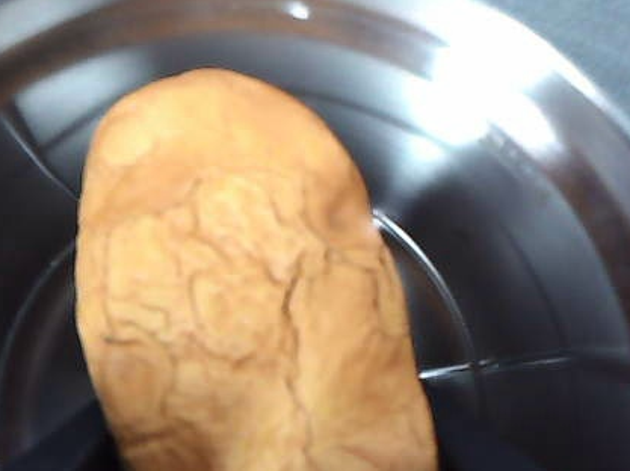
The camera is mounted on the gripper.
orange-brown potato position in the image = [240, 343]
pixel [136, 310] camera depth (cm) = 9.8
distance between pixel [544, 156] and pixel [313, 361] (cm) = 5.8
